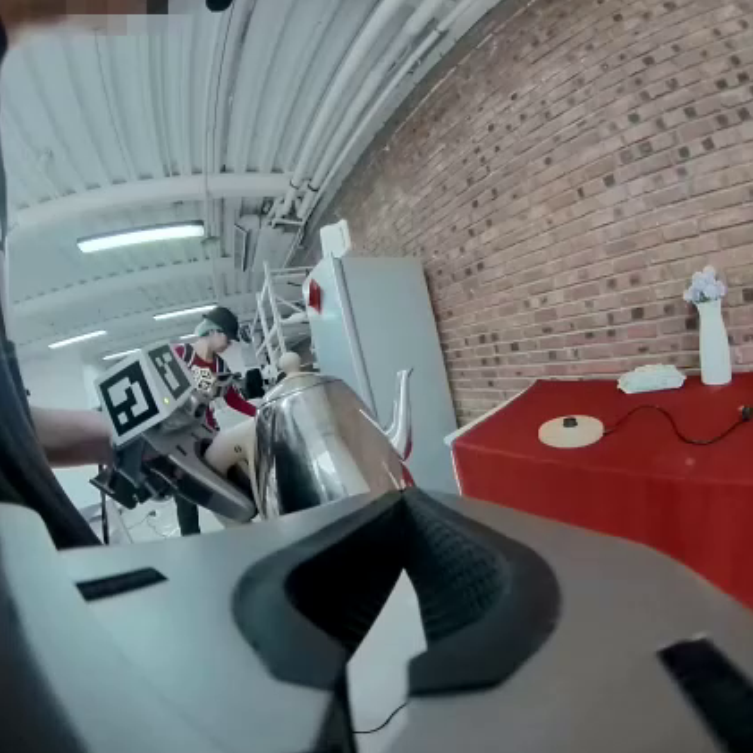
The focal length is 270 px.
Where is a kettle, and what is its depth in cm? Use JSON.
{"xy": [321, 449], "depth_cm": 20.7}
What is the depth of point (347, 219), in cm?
221.8
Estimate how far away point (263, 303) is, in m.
2.829
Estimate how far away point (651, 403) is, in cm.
56.6
